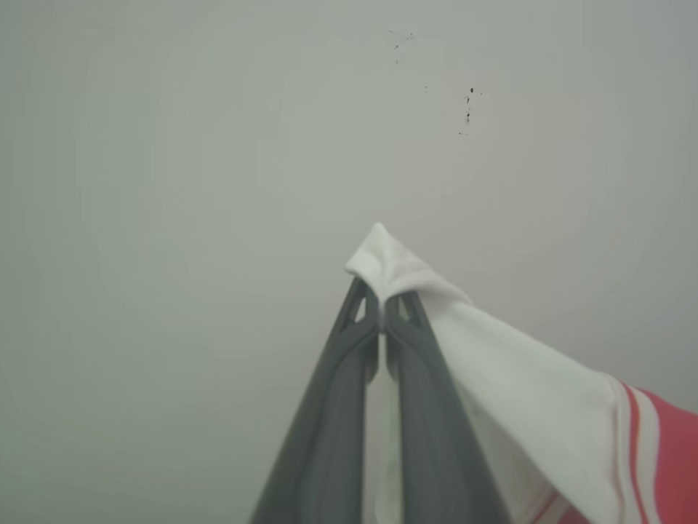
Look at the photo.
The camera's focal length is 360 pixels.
Q: For the log: distance between the spot at [539, 245] and the spot at [236, 239], in inches? Leave out the unit.
A: 13.7
Q: i need the depth for the spot at [539, 245]
Measure in inches. Leave out the unit.
A: 15.8
Q: Distance of the spot at [171, 354] from the lens, in inches? Leave out the unit.
A: 16.8
Q: Quick one: the spot at [636, 102] or the spot at [19, 372], which is farther out from the camera?
A: spot at [19, 372]
Q: What's the range from the camera to the spot at [571, 116], in inches? Leave out the unit.
A: 14.5
Q: Is the spot at [498, 180] less than 35 inches away from where the picture was taken?
A: yes
Q: Depth to the spot at [236, 239], please. Measure in inches. Leave out the unit.
A: 15.7
